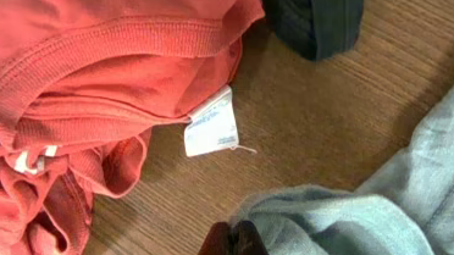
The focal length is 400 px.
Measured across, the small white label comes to 2.7 centimeters.
